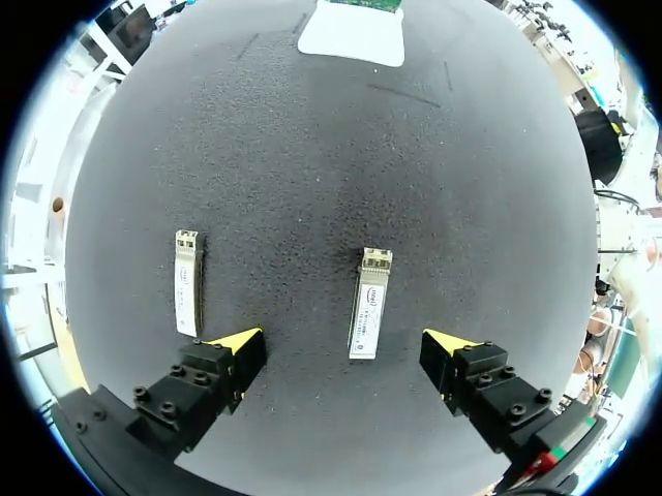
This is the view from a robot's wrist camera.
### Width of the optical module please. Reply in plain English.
About 0.6 in.

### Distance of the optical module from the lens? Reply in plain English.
Maybe 4.1 in.

